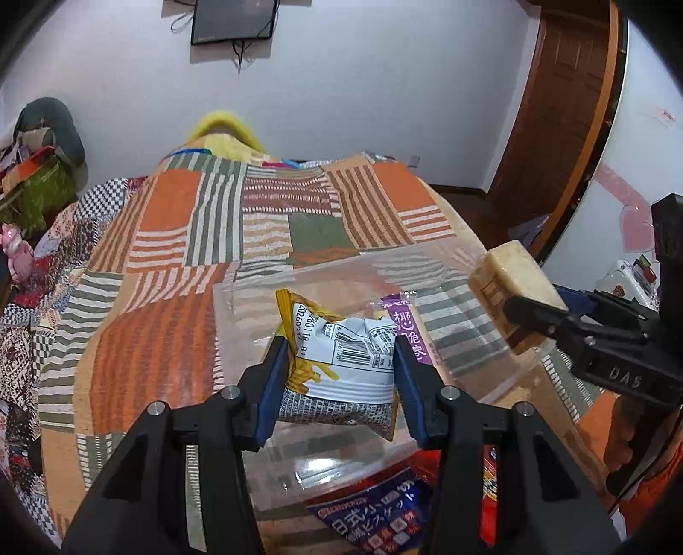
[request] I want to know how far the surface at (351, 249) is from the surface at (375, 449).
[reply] The distance from the surface at (351, 249) to the surface at (375, 449) is 331 millimeters.
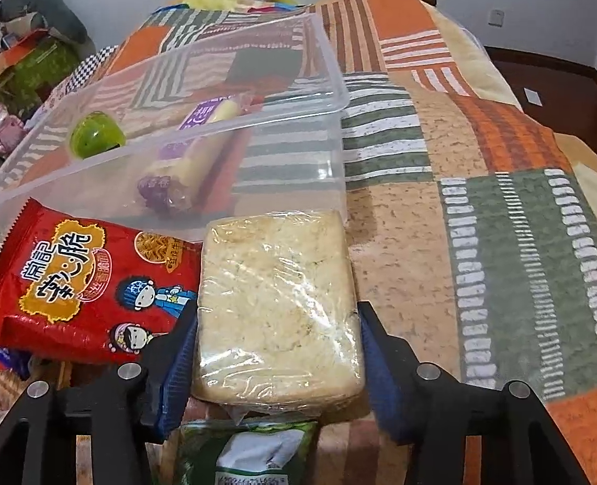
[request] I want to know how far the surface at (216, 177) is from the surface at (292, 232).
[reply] The distance from the surface at (216, 177) to the surface at (292, 232) is 44 millimeters.
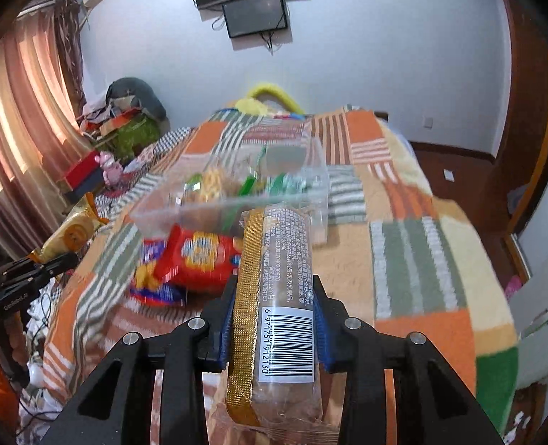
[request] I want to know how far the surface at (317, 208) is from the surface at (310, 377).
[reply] The distance from the surface at (317, 208) to the surface at (310, 377) is 173 millimeters.
